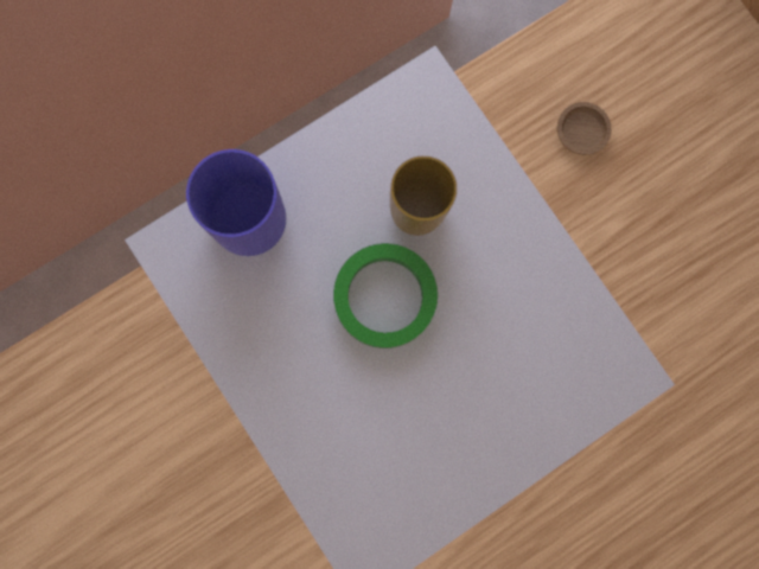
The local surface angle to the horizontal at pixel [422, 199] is 0 degrees.
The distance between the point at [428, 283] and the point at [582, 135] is 237 mm.
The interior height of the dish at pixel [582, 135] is 9 mm.
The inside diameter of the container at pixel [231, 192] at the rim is 77 mm.
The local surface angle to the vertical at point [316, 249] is 90 degrees.
